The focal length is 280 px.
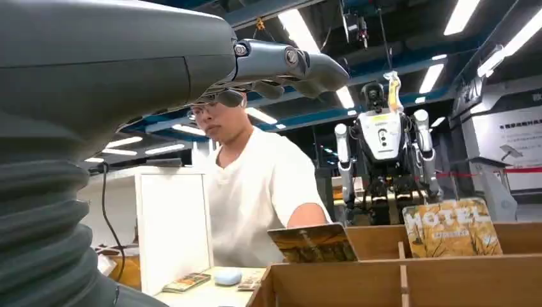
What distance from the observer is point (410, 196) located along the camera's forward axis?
1.955 m

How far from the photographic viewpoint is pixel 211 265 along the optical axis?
67.7 cm

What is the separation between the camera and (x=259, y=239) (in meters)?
0.787

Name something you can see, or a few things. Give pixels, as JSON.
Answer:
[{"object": "cards", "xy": [450, 228]}, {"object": "box wall", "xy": [411, 280]}]

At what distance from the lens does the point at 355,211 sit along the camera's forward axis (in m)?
2.079

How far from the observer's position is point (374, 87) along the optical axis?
216.4 cm

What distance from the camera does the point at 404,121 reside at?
6.279ft
